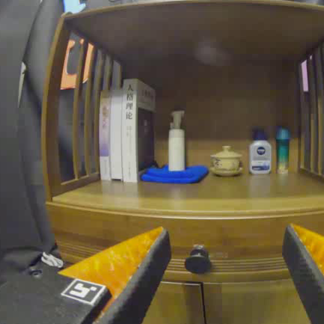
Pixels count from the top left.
I'm wondering how far the blue cloth located at <182, 176> is from the shut drawer located at <222, 240>. [centimetres] Don't use digits. Twenty-four centimetres
Can you estimate how far the spot at <195, 217> is from the round black knob located at <198, 259>? [centimetres] Don't use digits. Seven centimetres
How far away from the viewer does the spot at <114, 86> sit? [centimetres] Don't use digits. Sixty-four centimetres
Find the distance between the table located at <207, 195> and the camera. [centimetres] Don't use digits. Forty-three centimetres
Estimate how far from the lens the blue cloth located at <182, 176> is. [centimetres] Don't use digits. Fifty-five centimetres
Which is nearest the camera out of the spot at <263, 66> and the shut drawer located at <222, 240>? The shut drawer located at <222, 240>
What is the true 3D distance from the table located at <207, 195> to the spot at <193, 27>? [centimetres] Don't use digits. Thirty-eight centimetres
What depth does the camera see the round black knob located at <198, 259> at? [centimetres] Don't use digits. Thirty centimetres
